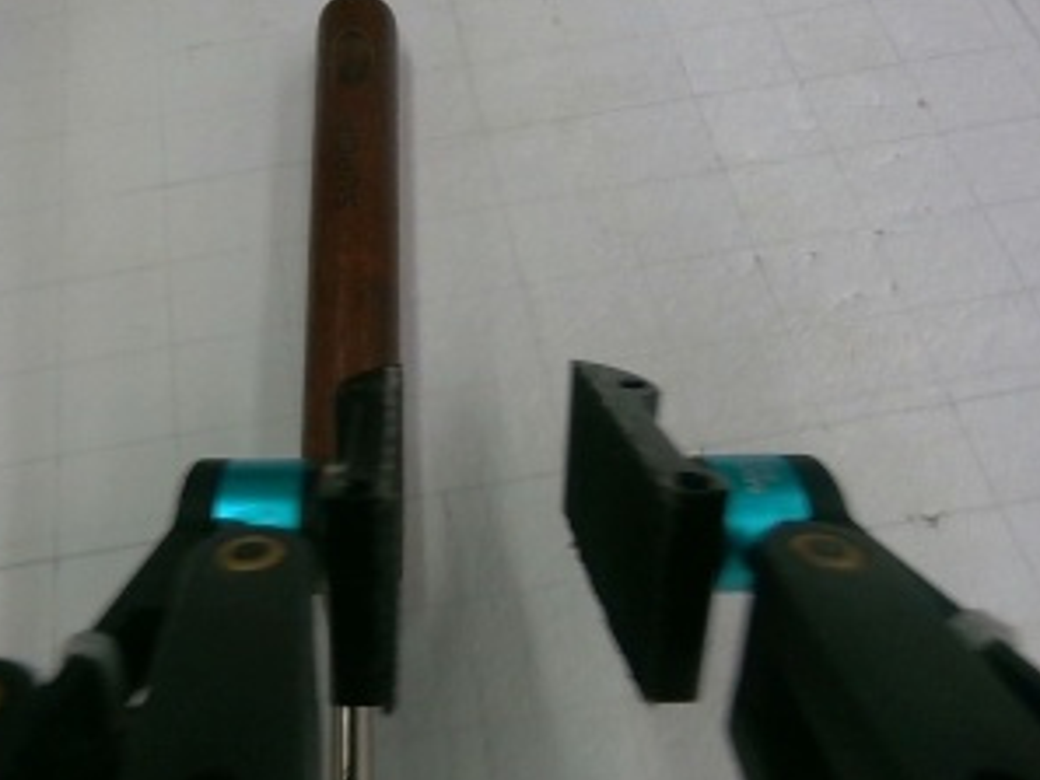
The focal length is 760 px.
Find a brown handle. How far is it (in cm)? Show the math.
Pixel: (355, 148)
Opposite edges: (313, 226), (397, 229)
Size in the image = √((397 − 313)² + (229 − 226)²) = 84 px
True size ≈ 1.6 cm
Distance = focal length × true size ÷ size in the image = 760 × 1.6 ÷ 84 = 14.5 cm
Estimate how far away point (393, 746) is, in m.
0.123
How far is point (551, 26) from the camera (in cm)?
17.7
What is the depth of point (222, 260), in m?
0.159
